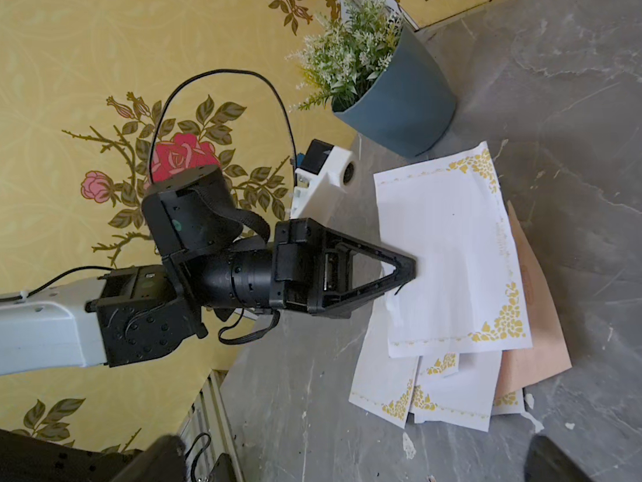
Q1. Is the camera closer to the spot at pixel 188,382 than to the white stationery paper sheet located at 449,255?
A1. No.

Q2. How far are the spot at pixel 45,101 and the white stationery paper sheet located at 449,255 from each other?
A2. Around 637 mm.

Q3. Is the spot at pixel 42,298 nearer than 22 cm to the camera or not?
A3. No.

